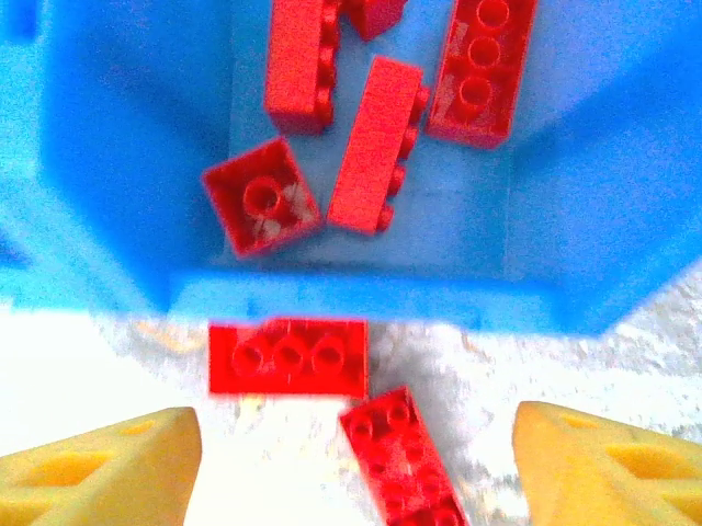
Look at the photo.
Longest visible extent of the askew outer red brick near x=393, y=103?
=> 6.4 centimeters
How far into the scene is the blue bin near x=546, y=232, counting from the camera?
=> 15.4 centimeters
